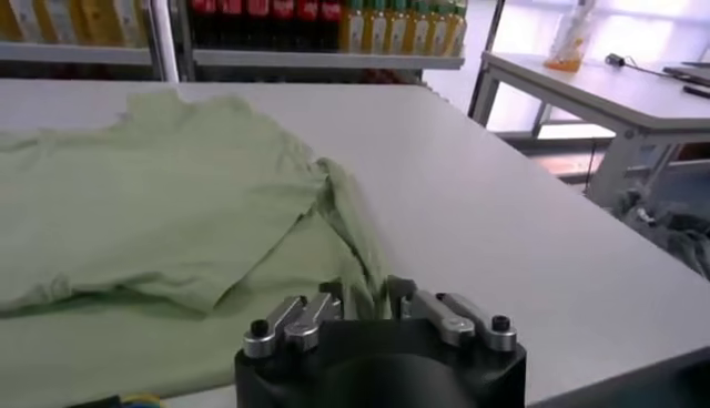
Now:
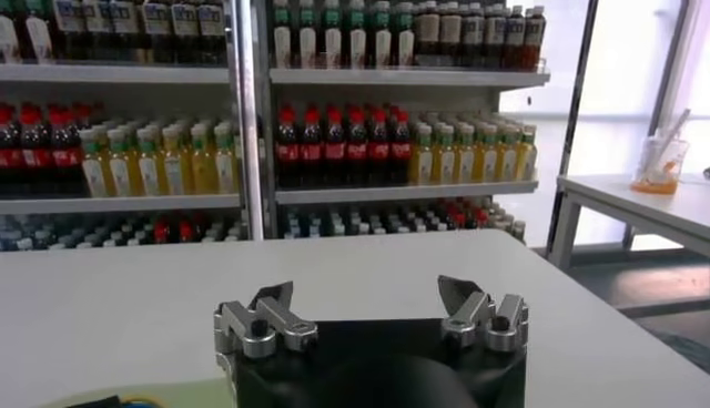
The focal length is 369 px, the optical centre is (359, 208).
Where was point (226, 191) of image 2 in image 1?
[133, 44]
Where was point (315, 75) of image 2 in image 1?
out of view
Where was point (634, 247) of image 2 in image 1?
[540, 136]
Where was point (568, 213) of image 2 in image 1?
[488, 88]
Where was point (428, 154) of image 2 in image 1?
[359, 19]
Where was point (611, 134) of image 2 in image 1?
[539, 21]
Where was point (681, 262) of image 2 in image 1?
[574, 150]
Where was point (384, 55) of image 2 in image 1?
out of view
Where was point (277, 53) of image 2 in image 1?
out of view
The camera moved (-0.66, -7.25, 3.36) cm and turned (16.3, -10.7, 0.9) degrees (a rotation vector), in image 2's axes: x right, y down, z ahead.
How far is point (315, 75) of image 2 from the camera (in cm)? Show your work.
Match in image 1: out of view, so can't triangulate
Depth by eye ≈ 105.1 cm
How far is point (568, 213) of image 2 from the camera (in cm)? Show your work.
Match in image 1: (488, 88)
Lens distortion: small
Corrected for the turn = (488, 88) rotated by (-16.3, 10.7, -0.9) degrees = (561, 189)
Parallax in y = 189 − 213 = -24 px
Pixels from centre = 189 − 208 = -19 px
Depth = (focal length × move down − pixels from centre × move ahead) ÷ parallax = (369 × (-7.25) − (-19) × 3.36) ÷ (-24) = (-2675.25 − (-63.84)) ÷ (-24) = -2611.41 ÷ (-24) = 108.8 cm
